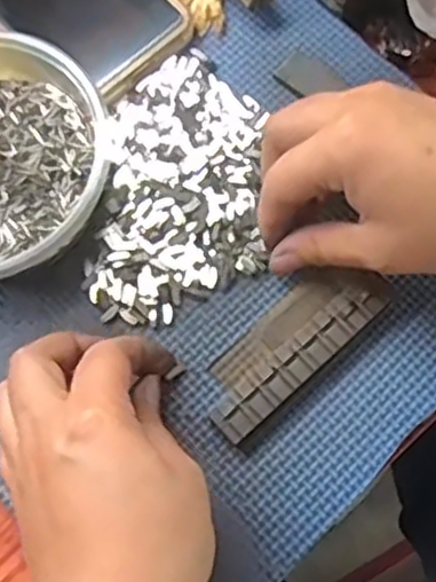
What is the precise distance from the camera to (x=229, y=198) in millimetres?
360

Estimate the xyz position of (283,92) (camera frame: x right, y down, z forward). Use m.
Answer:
(0.033, -0.097, 0.381)

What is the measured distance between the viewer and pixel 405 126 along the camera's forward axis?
0.276m

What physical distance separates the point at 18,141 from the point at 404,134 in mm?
177

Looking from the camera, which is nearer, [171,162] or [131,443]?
[131,443]

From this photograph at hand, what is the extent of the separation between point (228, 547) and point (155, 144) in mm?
189

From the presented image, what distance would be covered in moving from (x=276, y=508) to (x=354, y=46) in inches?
9.16

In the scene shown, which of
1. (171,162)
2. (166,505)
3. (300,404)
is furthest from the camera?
(171,162)

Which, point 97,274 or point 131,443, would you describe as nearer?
point 131,443

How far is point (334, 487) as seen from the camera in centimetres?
31.6

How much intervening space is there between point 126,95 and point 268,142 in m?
0.097

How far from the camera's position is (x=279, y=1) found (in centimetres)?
40.1

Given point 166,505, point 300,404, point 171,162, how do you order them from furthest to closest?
point 171,162 > point 300,404 > point 166,505

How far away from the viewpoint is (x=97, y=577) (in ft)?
0.794

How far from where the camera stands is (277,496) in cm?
31.5

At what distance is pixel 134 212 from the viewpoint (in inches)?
14.11

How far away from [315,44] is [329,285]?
13.0cm

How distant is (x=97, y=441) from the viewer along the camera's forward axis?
258 mm

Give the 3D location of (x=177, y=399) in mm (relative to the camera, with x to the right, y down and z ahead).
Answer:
(-17, 48, 332)

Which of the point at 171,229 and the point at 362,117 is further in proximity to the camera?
the point at 171,229

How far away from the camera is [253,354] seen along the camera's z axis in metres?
0.334

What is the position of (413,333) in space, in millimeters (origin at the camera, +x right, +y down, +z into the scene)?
(88, 19, 332)
